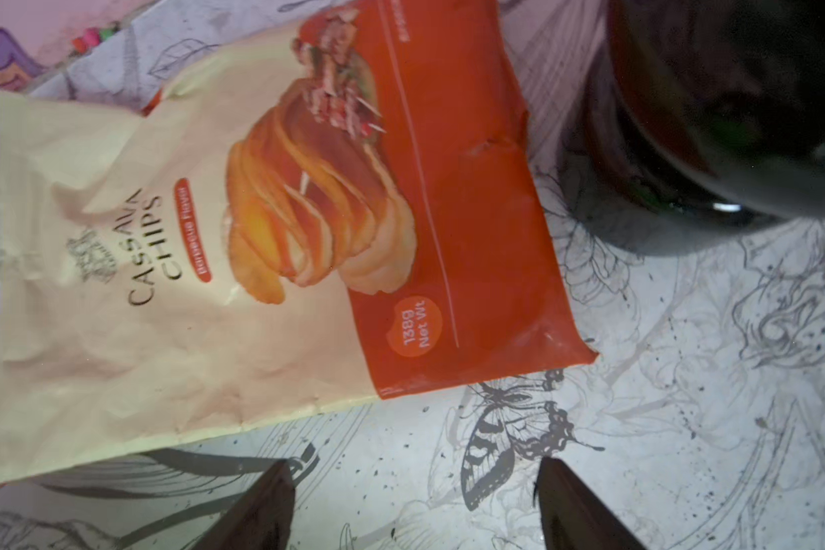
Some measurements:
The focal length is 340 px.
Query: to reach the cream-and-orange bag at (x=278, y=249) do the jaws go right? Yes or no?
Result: no
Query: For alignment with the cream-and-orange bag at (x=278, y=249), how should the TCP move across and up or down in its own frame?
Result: 0.070 metres left, 0.030 metres up.
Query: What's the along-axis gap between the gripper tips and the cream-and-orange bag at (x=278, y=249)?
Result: 0.094 metres forward.
